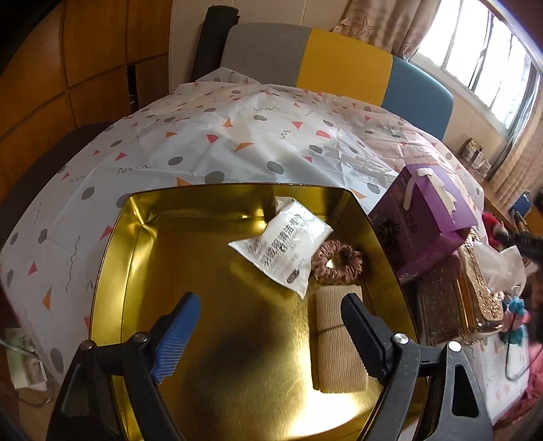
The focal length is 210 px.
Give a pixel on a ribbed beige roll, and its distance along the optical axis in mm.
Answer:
(336, 343), 161 mm

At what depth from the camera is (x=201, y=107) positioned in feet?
1.486

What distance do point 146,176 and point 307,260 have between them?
288mm

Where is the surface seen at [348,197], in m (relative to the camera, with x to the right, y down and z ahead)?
(0.101, -0.051, 0.252)

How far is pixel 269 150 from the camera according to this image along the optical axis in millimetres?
350

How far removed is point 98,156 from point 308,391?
56.1cm

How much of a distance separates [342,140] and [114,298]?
55.5cm

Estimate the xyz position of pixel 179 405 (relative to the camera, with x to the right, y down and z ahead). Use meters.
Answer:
(-0.080, 0.151, 0.127)

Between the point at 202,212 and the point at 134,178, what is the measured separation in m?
0.161

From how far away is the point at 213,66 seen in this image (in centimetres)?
74.9

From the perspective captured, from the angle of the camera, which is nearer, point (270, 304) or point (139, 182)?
point (270, 304)

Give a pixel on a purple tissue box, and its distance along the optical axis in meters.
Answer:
(424,221), 0.163 meters

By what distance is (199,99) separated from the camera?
1.809ft

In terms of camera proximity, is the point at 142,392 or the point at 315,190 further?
the point at 315,190

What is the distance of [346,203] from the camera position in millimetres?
258

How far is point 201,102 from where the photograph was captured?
0.500m

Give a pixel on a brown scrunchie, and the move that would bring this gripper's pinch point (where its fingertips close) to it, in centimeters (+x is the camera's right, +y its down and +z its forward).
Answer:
[338,263], offset (8.2, -0.4, 10.7)

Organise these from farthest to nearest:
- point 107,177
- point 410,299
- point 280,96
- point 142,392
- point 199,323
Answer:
point 280,96 → point 107,177 → point 410,299 → point 199,323 → point 142,392

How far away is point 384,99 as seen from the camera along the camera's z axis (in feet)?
2.158

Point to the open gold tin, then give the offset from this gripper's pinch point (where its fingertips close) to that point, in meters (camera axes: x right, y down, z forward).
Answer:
(115, 258), offset (-0.155, -0.013, 0.038)

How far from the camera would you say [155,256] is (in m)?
0.215
